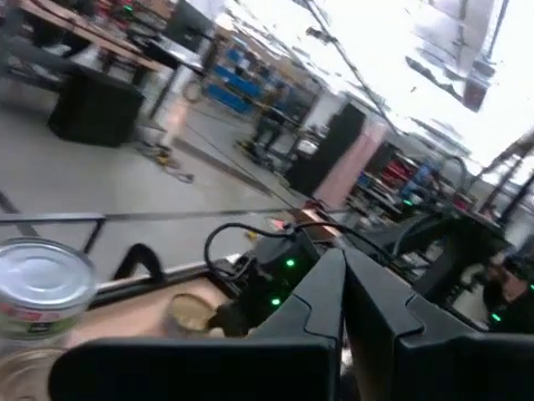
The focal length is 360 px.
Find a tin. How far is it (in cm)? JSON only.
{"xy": [29, 293], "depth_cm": 27.1}
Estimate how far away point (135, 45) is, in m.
3.348
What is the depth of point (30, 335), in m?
0.273
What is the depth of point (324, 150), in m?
5.186
